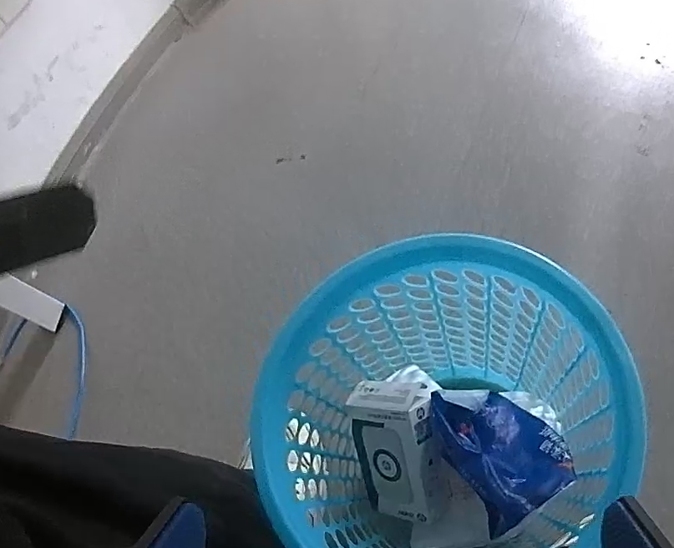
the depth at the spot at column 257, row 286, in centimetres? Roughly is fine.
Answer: approx. 67cm
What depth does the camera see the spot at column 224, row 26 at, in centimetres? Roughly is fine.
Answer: approx. 98cm
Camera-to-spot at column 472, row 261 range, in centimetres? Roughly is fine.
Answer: approx. 35cm
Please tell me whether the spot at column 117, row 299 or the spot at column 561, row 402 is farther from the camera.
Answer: the spot at column 117, row 299
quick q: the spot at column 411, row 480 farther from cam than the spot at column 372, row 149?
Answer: no
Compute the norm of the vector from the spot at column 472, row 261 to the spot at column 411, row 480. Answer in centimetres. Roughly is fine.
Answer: approx. 19cm
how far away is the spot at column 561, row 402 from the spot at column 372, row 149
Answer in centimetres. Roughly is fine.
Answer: approx. 45cm
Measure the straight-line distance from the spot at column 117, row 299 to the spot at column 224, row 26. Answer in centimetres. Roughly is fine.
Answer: approx. 61cm
